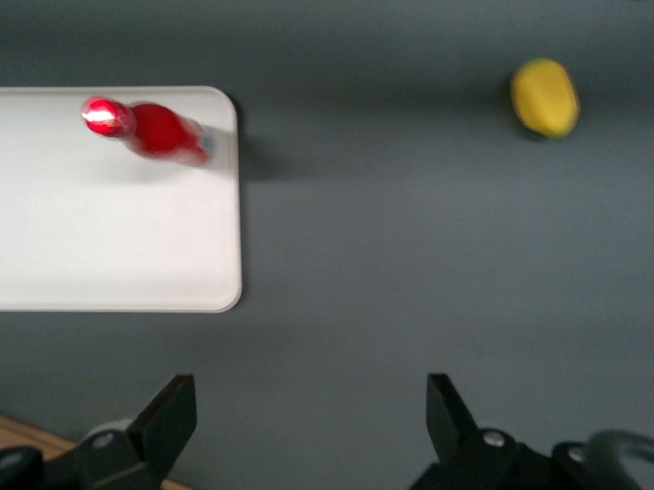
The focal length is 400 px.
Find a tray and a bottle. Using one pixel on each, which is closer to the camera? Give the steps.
Tray: pixel (103, 235), depth ≈ 48.0 cm
Bottle: pixel (154, 129), depth ≈ 33.7 cm
Compare the depths: 33.7 < 48.0
Closer: bottle
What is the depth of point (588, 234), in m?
0.481
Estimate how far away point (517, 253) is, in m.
0.484
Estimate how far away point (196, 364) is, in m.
0.499
